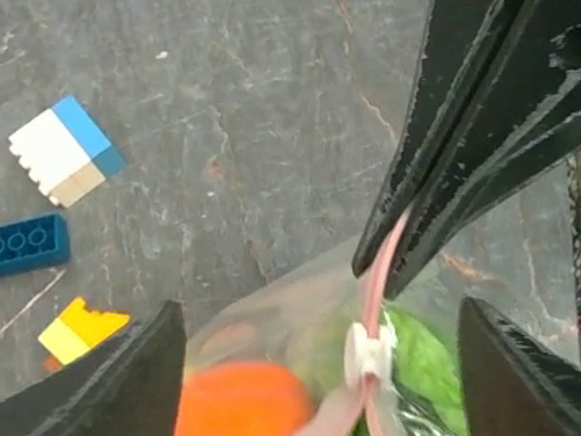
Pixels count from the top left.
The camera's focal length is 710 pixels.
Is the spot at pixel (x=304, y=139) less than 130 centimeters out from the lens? Yes
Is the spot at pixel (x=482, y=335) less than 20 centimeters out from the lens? Yes
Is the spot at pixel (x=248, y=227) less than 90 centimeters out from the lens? Yes
